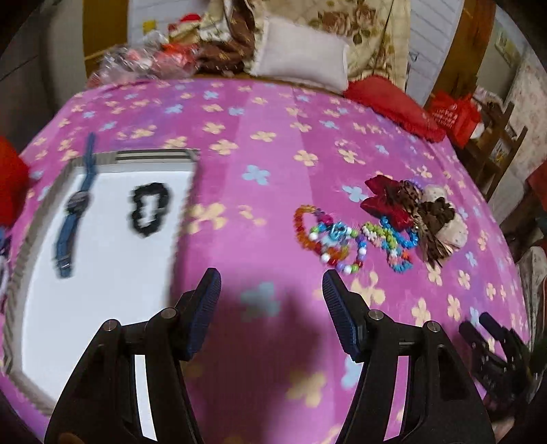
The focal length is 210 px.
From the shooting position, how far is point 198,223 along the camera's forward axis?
0.219 meters

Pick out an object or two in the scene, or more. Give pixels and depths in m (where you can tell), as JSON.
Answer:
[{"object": "red bow", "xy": [384, 202], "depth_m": 0.264}, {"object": "blue watch", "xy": [75, 208]}, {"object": "black scrunchie", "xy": [149, 209], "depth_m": 0.215}, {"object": "white floor", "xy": [102, 273], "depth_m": 0.160}]

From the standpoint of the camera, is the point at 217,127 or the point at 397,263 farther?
the point at 217,127

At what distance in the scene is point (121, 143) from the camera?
28.3 centimetres

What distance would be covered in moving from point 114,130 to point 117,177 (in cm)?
16.9

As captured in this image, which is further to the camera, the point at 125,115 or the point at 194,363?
the point at 125,115

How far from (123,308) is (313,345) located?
0.582 feet

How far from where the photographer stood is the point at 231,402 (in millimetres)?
123

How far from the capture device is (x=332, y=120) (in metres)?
0.435

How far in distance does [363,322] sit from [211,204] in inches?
8.14

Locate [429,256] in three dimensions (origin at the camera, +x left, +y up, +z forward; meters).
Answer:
(-0.230, -0.049, 0.239)

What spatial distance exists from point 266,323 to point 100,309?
0.162 metres

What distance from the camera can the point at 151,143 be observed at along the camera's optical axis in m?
0.289

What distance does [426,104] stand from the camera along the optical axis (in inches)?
36.25

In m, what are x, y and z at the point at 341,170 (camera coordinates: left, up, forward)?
(-0.113, 0.084, 0.318)

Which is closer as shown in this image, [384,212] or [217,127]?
[384,212]

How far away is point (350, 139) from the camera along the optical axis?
393 mm

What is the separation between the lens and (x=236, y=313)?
0.172 meters
